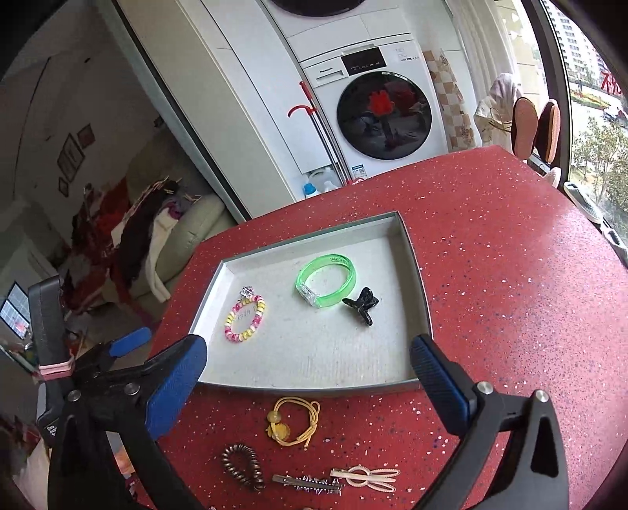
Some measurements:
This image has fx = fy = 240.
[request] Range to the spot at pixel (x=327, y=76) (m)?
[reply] 0.880 metres.
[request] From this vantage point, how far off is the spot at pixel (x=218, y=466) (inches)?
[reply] 7.1 inches.
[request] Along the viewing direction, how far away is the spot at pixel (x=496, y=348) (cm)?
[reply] 15.6 centimetres.
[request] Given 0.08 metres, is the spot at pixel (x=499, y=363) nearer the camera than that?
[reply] No.
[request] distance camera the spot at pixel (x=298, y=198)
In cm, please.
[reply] 117.0 centimetres.
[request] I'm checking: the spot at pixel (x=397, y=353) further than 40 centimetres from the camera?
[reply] No.
